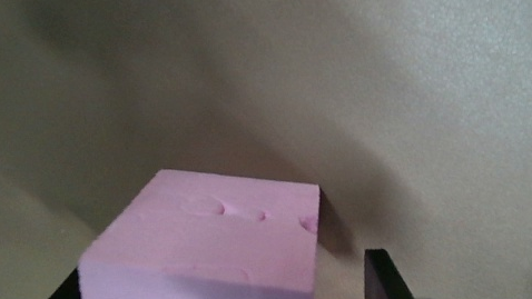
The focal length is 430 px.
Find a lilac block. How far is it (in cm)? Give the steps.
Pixel: (199, 278)
Edge pixels: (79, 267), (314, 267)
Size in pixels = 314 - 79 = 235 px
Actual size ≈ 5.8 cm
Distance from the camera = focal length * actual size / size in pixels = 430 * 5.8 / 235 = 10.6 cm
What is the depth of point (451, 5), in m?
0.135
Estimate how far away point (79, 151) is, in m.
0.168
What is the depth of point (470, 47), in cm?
13.8
